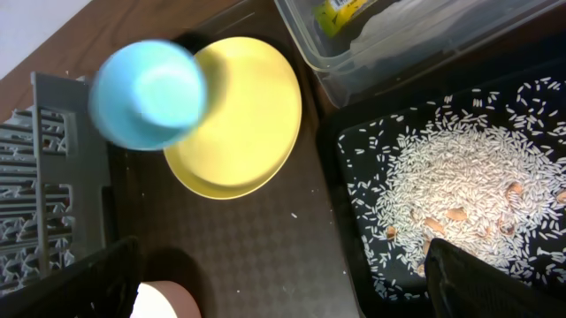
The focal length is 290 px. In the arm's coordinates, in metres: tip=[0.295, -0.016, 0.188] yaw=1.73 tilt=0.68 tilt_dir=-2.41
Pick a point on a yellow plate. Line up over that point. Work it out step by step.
Yellow plate: pixel (228, 157)
Going straight down, the gripper lands at: (362, 219)
Offset right in the image ≈ -0.148 m
Offset up in the image ≈ 0.065 m
Image right, in the arm's axes = (cos(yaw), sin(yaw)) = (cos(1.73), sin(1.73)) = (-0.159, 0.987)
Image up, in the arm's axes = (-sin(yaw), cos(yaw)) = (-0.987, -0.159)
Move = offset right × image right + offset up × image up = -0.148 × (-0.159, 0.987) + 0.065 × (-0.987, -0.159) = (-0.041, -0.156) m
New position = tip + move = (0.295, -0.016) + (-0.041, -0.156) = (0.254, -0.172) m
Distance to move = √((-0.041)² + (-0.156)²) = 0.161 m
Lined up already (within 0.02 m)? 0.161 ≥ 0.02, so no
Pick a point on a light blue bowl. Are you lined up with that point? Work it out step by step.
Light blue bowl: pixel (148, 93)
Going straight down, the gripper lands at: (362, 219)
Offset right in the image ≈ -0.250 m
Offset up in the image ≈ 0.147 m
Image right, in the arm's axes = (cos(yaw), sin(yaw)) = (cos(1.73), sin(1.73)) = (-0.159, 0.987)
Image up, in the arm's axes = (-sin(yaw), cos(yaw)) = (-0.987, -0.159)
Move = offset right × image right + offset up × image up = -0.250 × (-0.159, 0.987) + 0.147 × (-0.987, -0.159) = (-0.105, -0.270) m
New position = tip + move = (0.295, -0.016) + (-0.105, -0.270) = (0.190, -0.286) m
Distance to move = √((-0.105)² + (-0.270)²) = 0.290 m
Lined up (within 0.02 m)? 0.290 ≥ 0.02, so no
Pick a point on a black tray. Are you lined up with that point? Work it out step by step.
Black tray: pixel (517, 67)
Going straight down, the gripper lands at: (362, 219)
Offset right in the image ≈ 0.128 m
Offset up in the image ≈ 0.127 m
Image right, in the arm's axes = (cos(yaw), sin(yaw)) = (cos(1.73), sin(1.73)) = (-0.159, 0.987)
Image up, in the arm's axes = (-sin(yaw), cos(yaw)) = (-0.987, -0.159)
Move = offset right × image right + offset up × image up = 0.128 × (-0.159, 0.987) + 0.127 × (-0.987, -0.159) = (-0.146, 0.106) m
New position = tip + move = (0.295, -0.016) + (-0.146, 0.106) = (0.149, 0.090) m
Distance to move = √((-0.146)² + 0.106²) = 0.180 m
Lined up (within 0.02 m)? 0.180 ≥ 0.02, so no
